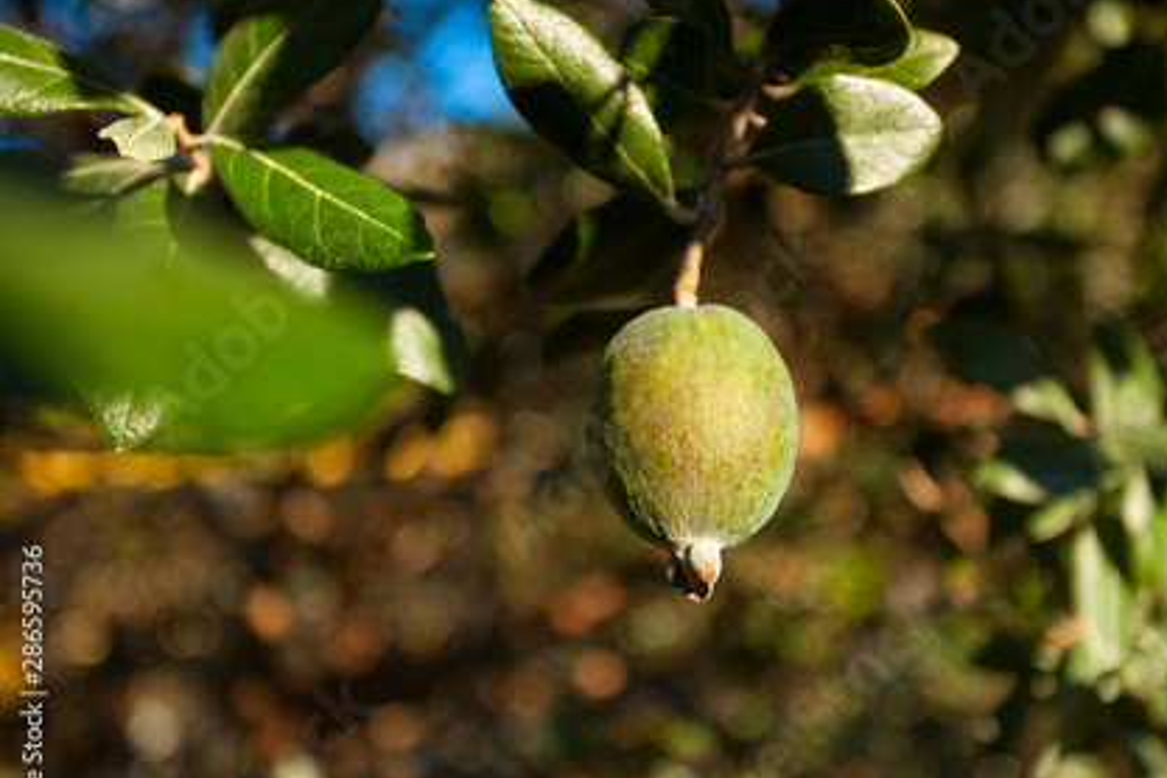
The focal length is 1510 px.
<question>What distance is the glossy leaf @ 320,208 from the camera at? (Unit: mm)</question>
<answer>Approximately 279mm.</answer>
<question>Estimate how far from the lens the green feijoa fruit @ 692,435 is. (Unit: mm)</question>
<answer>About 269mm from the camera.</answer>
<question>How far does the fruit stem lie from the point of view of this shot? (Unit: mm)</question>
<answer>Estimated at 309mm.</answer>
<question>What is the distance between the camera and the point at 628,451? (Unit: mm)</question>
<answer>Around 272mm.</answer>
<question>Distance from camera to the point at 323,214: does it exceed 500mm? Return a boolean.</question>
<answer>False</answer>
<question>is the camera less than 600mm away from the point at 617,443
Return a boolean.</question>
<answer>True</answer>
